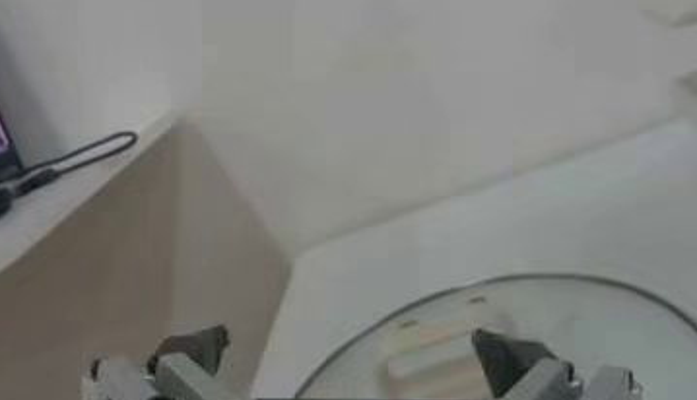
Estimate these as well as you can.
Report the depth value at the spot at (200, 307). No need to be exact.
31 inches
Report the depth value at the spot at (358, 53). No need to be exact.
25 inches
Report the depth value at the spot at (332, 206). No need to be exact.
28 inches
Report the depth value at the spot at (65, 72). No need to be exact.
27 inches
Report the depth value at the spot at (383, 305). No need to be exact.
22 inches
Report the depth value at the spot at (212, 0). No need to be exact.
25 inches
